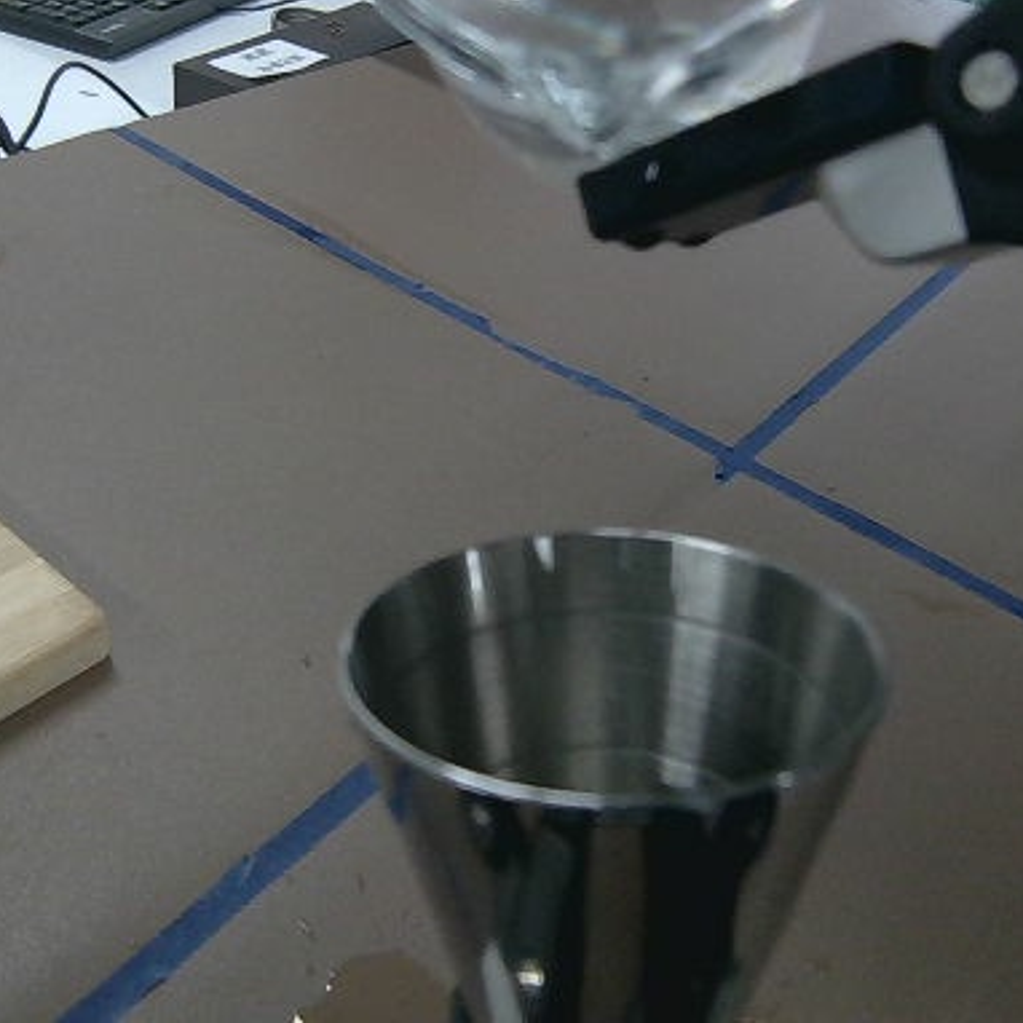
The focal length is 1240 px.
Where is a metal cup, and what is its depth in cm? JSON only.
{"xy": [619, 721], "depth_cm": 13.5}
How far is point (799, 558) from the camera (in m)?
0.459
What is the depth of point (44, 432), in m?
0.464
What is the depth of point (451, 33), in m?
0.134
